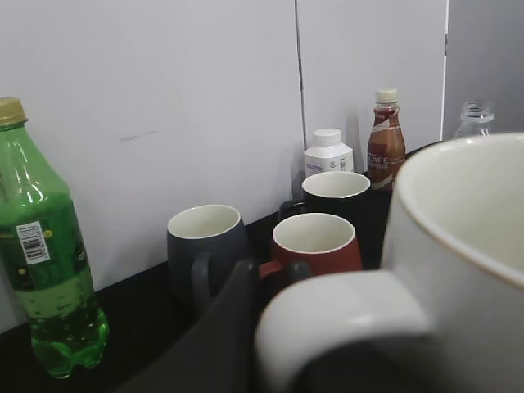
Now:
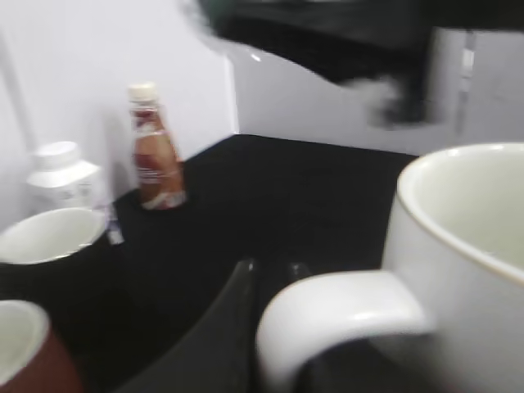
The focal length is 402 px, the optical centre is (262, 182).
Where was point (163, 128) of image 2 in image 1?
[398, 124]
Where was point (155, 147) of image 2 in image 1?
[388, 139]
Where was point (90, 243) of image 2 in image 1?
[363, 192]
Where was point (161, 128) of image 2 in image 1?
[397, 124]
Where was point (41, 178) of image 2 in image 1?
[317, 151]
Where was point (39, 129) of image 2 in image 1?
[310, 119]
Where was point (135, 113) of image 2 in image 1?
[379, 111]
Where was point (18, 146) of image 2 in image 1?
[297, 130]
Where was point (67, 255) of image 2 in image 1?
[351, 196]
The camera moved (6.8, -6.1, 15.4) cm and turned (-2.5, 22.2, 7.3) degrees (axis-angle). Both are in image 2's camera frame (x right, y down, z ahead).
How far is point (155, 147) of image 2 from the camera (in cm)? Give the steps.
Same point in image 1: (388, 139)
Lens distortion: small
With the camera's turn undone = (388, 139) rotated by (2.5, -22.2, -7.3) degrees = (222, 118)
Parallax in x = 222 - 155 = 67 px
Pixels from centre = 222 - 262 = -40 px
Depth = (focal length × move right - pixels from centre × move ahead) / parallax = (402 × 6.8 - (-40) × 15.4) / 67 = (2733.6 - (-616)) / 67 = 3349.6 / 67 = 50.0 cm
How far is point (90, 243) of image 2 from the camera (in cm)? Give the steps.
Same point in image 1: (363, 192)
Lens distortion: small
With the camera's turn undone = (363, 192) rotated by (2.5, -22.2, -7.3) degrees = (205, 172)
Parallax in x = 205 - 90 = 115 px
Pixels from centre = 205 - 262 = -57 px
Depth = (focal length × move right - pixels from centre × move ahead) / parallax = (402 × 6.8 - (-57) × 15.4) / 115 = (2733.6 - (-877.8)) / 115 = 3611.4 / 115 = 31.4 cm
